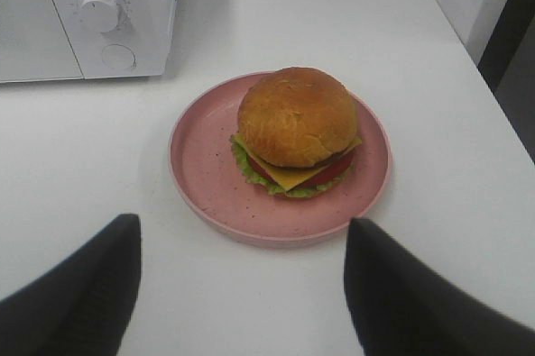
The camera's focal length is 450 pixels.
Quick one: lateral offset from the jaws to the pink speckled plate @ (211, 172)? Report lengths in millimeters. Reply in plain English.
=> The left-right offset of the pink speckled plate @ (211, 172) with respect to the end effector is 32 mm to the left.
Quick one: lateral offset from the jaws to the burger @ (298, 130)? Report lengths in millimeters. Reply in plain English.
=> The left-right offset of the burger @ (298, 130) with respect to the end effector is 40 mm to the right.
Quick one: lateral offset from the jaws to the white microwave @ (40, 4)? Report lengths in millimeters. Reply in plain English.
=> The left-right offset of the white microwave @ (40, 4) with respect to the end effector is 194 mm to the left.
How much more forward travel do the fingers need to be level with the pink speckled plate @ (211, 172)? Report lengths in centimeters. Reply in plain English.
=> Projected onto the approach axis, the distance from the fingertips to the pink speckled plate @ (211, 172) comes to 29.2 cm.
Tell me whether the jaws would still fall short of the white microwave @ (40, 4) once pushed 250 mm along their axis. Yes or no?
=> Yes
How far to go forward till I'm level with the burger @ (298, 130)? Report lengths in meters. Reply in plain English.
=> The along-axis distance from the fingertips to the burger @ (298, 130) works out to 0.228 m.
